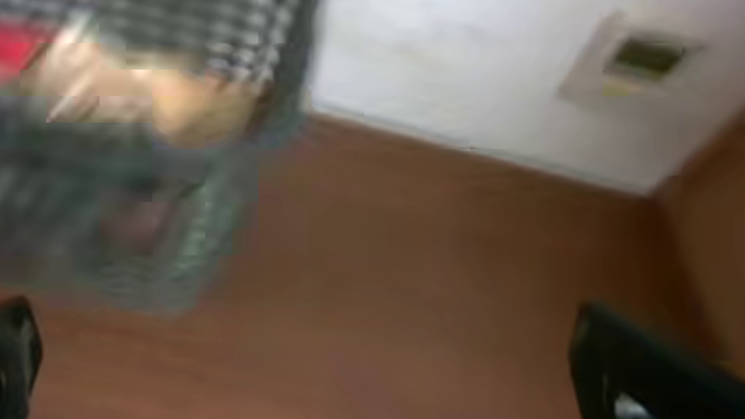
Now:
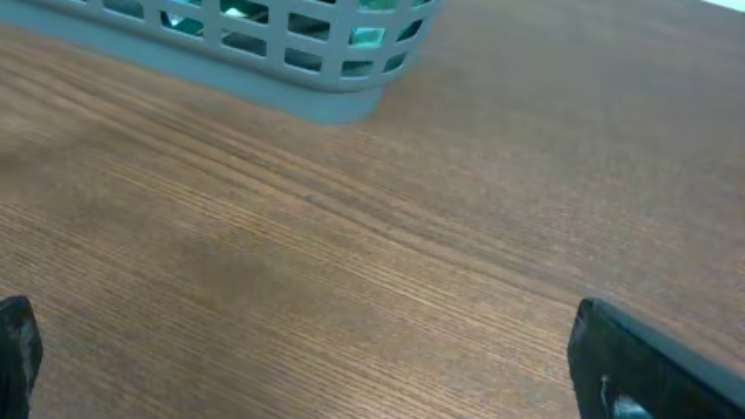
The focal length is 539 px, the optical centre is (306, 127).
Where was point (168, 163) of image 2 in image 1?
[67, 366]
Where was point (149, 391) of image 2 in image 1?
out of view
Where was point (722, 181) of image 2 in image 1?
[413, 303]
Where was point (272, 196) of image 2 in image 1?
[136, 377]
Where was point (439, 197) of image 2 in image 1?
[239, 355]
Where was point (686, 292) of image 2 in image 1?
[376, 390]
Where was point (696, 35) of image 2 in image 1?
[422, 177]
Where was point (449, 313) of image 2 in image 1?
out of view
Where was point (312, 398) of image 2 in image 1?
out of view
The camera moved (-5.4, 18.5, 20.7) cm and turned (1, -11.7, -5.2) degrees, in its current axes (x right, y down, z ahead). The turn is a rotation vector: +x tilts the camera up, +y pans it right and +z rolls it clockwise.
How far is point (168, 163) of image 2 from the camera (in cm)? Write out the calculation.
Match in image 1: (67, 366)
Lens distortion: small
With the camera's turn undone = (67, 366) rotated by (-1, 11.7, 5.2) degrees = (169, 344)
Shift in y = 344 - 163 = 181 px
Pixels from centre = 344 - 127 = 217 px
Depth = (focal length * move down - pixels from centre * move ahead) / shift = (539 * 18.5 - 217 * 20.7) / 181 = (9971.5 - 4491.9) / 181 = 5479.6 / 181 = 30.3 cm
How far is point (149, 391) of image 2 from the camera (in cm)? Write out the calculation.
Match in image 1: out of view, so can't triangulate
Depth by eye ≈ 21.1 cm
